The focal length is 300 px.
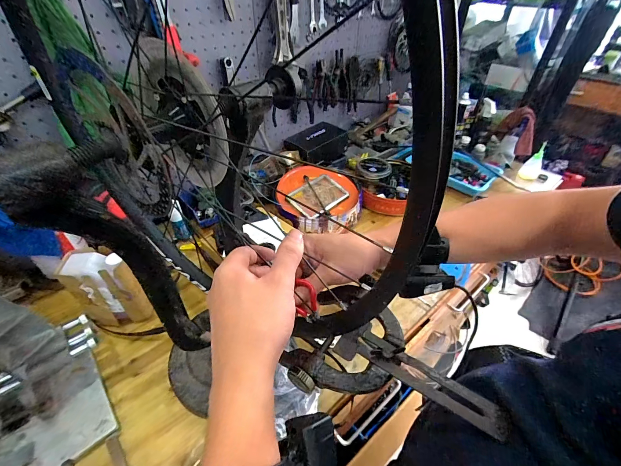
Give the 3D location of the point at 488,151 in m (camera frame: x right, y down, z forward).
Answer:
(0.797, -0.362, 1.335)

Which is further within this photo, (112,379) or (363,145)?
(363,145)

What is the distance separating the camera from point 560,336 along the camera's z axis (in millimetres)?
1580

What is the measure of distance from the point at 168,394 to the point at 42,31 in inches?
30.32

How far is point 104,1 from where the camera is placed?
631 millimetres

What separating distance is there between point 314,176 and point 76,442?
0.87 m

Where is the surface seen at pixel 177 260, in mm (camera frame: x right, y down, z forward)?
(-230, 47, 517)

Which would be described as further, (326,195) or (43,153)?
(326,195)

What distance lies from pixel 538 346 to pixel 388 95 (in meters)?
1.54

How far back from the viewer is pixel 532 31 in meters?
1.28

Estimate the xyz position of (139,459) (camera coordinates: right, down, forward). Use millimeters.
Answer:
(-297, 394, 520)

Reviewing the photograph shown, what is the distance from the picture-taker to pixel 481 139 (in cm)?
133.3

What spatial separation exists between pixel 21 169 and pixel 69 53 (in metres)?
0.28

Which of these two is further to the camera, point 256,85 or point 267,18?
point 256,85

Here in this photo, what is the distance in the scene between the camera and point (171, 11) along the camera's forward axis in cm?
71.4

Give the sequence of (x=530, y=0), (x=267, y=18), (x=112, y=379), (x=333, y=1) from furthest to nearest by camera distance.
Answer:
(x=530, y=0) > (x=333, y=1) > (x=267, y=18) > (x=112, y=379)

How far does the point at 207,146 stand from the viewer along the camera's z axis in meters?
0.33

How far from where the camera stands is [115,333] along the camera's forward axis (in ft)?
2.29

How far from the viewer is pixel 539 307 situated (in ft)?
5.50

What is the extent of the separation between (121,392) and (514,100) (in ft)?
6.12

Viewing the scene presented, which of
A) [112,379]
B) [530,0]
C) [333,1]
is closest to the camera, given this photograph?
[112,379]

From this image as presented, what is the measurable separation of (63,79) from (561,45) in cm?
185.1

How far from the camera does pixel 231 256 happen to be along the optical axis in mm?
272
